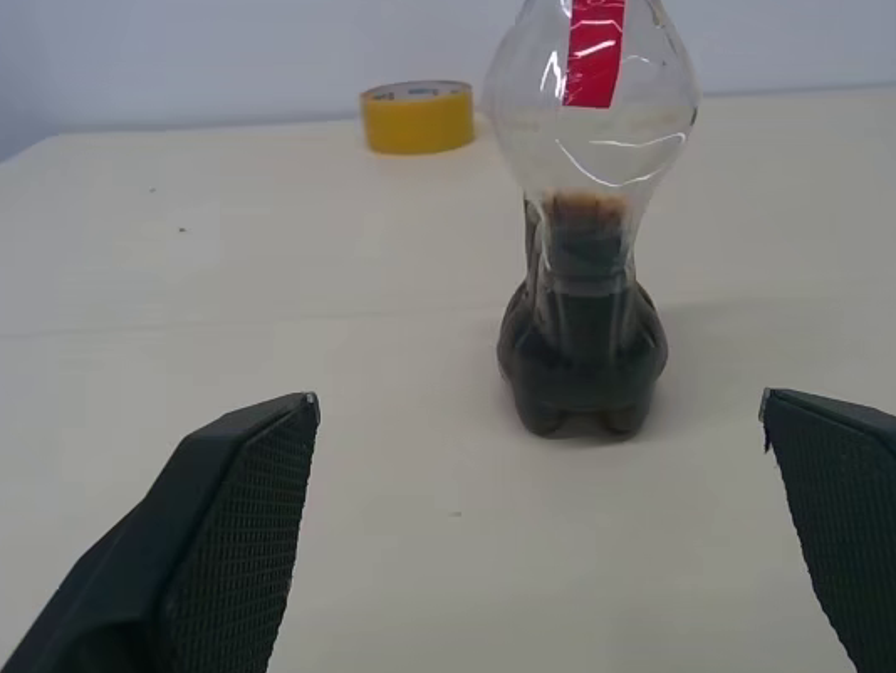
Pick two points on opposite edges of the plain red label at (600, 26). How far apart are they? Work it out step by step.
Actual size ≈ 1.2 cm
Endpoints: (569, 23), (622, 28)
Size in pixels = √((622 − 569)² + (28 − 23)²) = 53 px
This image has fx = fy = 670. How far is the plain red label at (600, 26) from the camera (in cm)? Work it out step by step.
Distance from the camera = focal length × actual size / size in pixels = 670 × 1.2 / 53 = 15.2 cm
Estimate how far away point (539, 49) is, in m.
0.158
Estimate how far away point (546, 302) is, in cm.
19.3
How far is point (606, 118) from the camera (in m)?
0.159
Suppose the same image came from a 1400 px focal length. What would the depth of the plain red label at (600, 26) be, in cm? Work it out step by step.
Distance from the camera = focal length × actual size / size in pixels = 1400 × 1.2 / 53 = 31.7 cm
